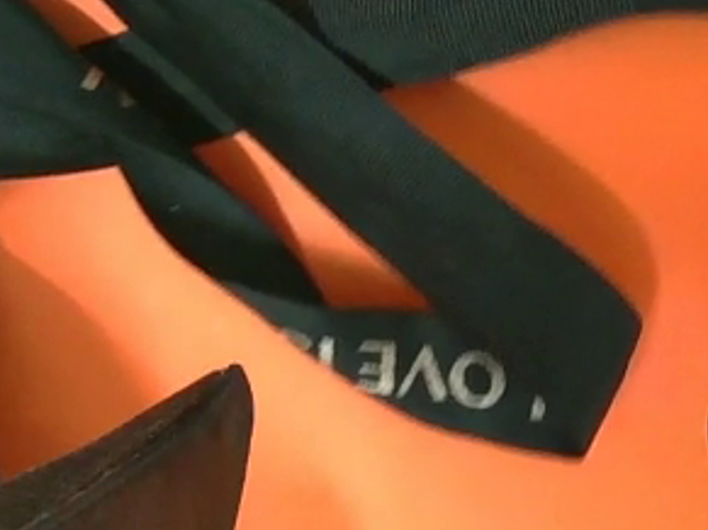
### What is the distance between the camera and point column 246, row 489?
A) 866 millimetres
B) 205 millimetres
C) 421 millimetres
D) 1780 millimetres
B

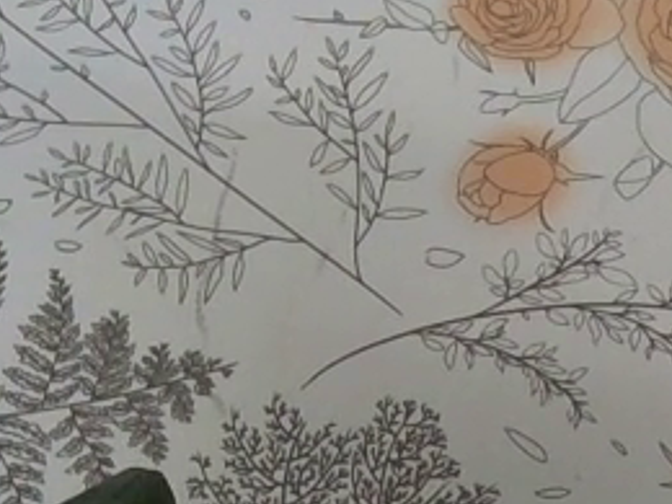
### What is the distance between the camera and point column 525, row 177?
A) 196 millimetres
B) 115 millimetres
A

